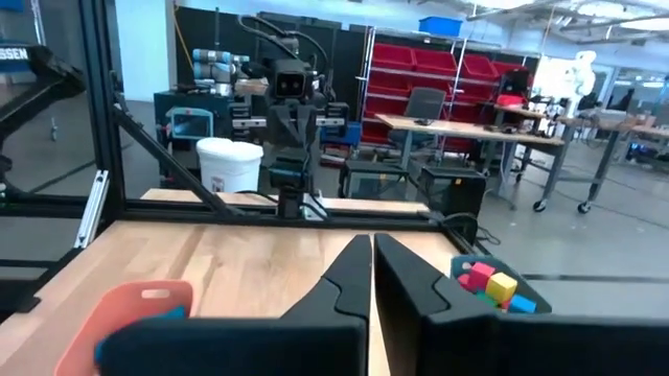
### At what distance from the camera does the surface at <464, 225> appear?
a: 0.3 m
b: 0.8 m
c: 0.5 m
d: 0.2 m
b

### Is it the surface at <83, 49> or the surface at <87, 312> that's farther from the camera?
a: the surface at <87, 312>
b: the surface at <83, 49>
b

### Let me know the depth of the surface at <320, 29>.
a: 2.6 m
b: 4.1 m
b

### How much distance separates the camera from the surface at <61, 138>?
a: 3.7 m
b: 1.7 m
a

